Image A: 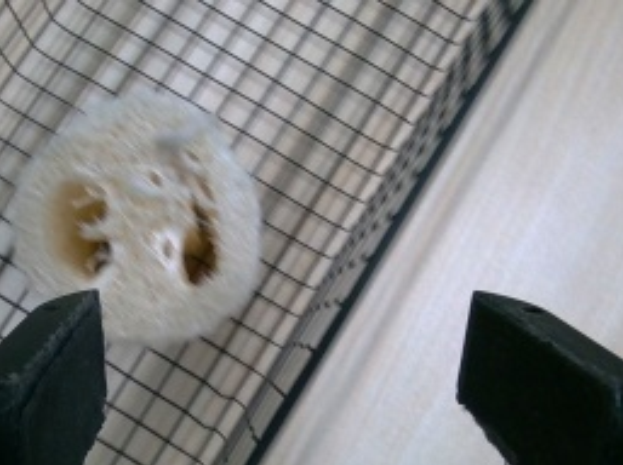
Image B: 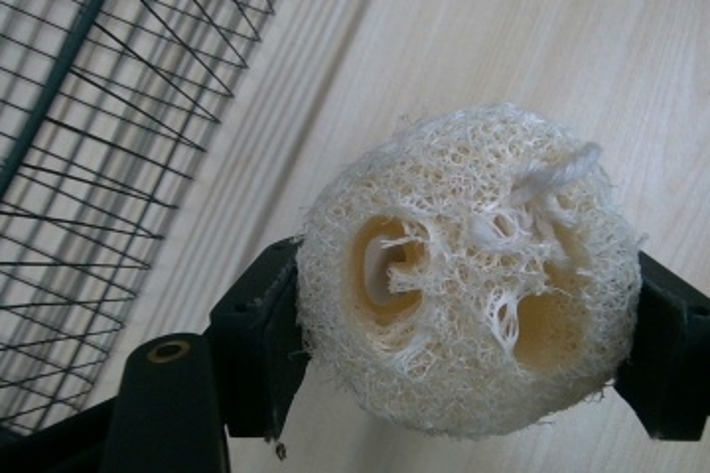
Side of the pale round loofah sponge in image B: right.
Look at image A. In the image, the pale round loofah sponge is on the left.
